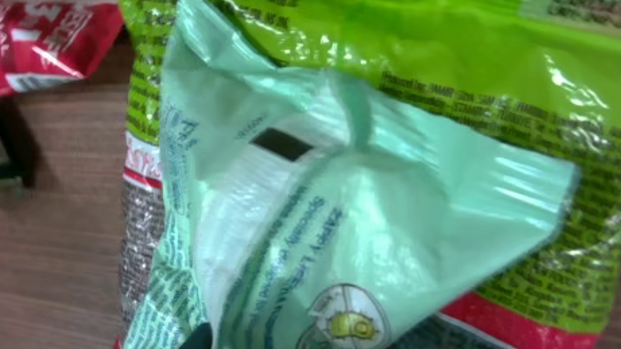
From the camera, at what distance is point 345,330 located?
0.236ft

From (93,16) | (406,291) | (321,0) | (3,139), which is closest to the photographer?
(406,291)

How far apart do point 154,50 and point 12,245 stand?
0.420 ft

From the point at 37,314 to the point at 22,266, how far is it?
0.023 m

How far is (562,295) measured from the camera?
81 mm

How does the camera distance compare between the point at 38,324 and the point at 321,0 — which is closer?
the point at 321,0

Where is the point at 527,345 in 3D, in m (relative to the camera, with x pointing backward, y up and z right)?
(-0.087, -0.034, 0.042)

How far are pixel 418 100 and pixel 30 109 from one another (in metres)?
0.143

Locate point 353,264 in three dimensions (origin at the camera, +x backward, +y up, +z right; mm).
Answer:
(-71, -15, 7)

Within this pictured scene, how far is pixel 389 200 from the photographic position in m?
0.073

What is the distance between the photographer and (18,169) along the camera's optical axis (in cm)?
15.8

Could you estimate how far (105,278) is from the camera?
163 mm

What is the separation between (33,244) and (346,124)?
15.7 cm

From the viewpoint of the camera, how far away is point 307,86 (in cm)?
8.8

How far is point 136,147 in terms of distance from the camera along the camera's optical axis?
0.390ft

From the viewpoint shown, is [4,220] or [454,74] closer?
[454,74]

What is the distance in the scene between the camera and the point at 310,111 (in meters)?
0.085

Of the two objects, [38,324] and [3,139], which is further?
[38,324]

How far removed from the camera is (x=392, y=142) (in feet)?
0.266

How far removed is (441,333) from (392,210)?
41 mm

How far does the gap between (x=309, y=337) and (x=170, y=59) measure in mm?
68

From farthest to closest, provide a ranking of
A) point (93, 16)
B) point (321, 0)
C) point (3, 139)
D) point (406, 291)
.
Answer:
point (3, 139) → point (93, 16) → point (321, 0) → point (406, 291)

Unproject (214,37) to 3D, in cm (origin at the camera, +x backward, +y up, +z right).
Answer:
(-9.8, 3.1, -2.2)
